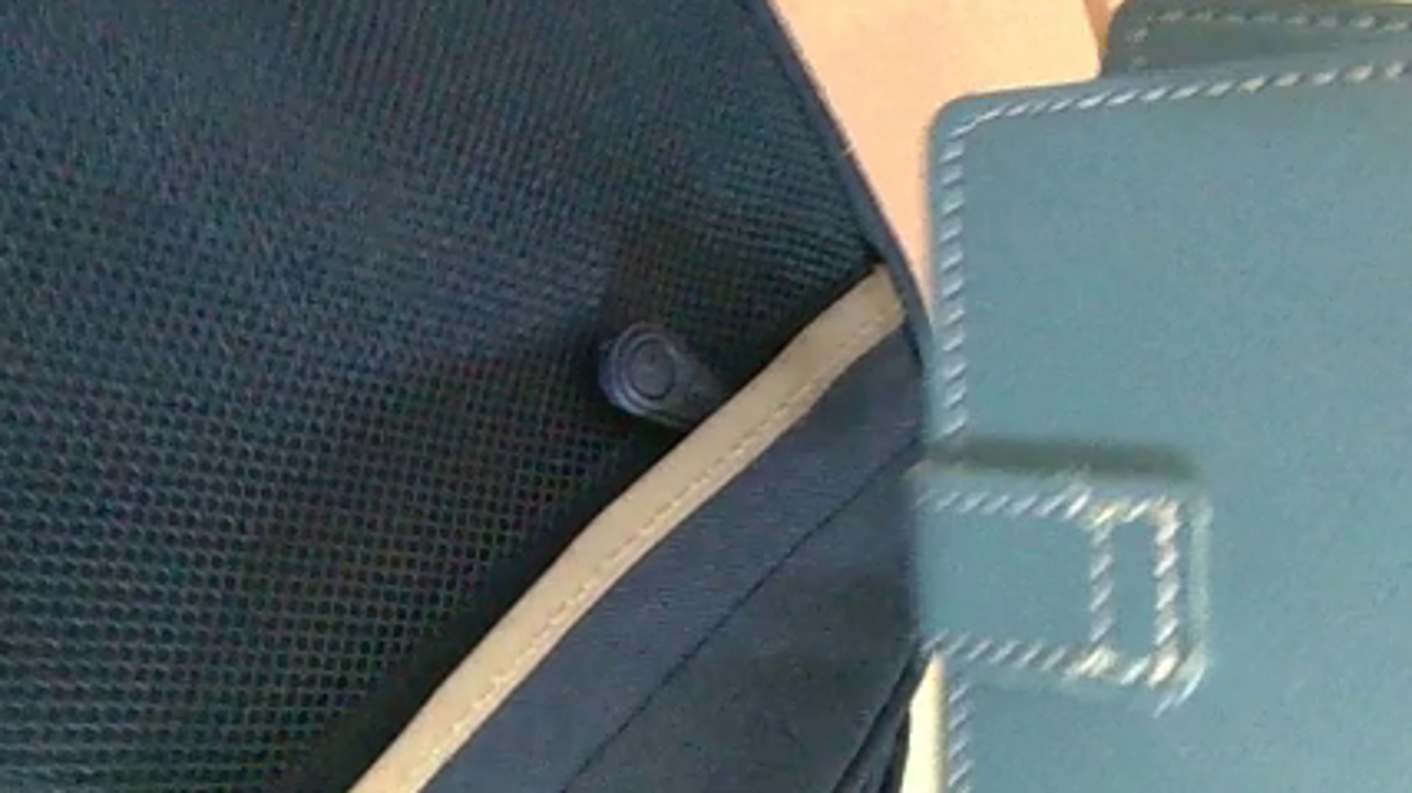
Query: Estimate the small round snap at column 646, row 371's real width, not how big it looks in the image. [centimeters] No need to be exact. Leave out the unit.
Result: 2
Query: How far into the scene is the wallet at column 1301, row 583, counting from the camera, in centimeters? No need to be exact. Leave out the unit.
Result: 13
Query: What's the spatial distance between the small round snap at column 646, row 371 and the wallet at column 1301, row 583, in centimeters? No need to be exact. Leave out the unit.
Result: 9
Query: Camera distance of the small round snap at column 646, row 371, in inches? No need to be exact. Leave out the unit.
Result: 7
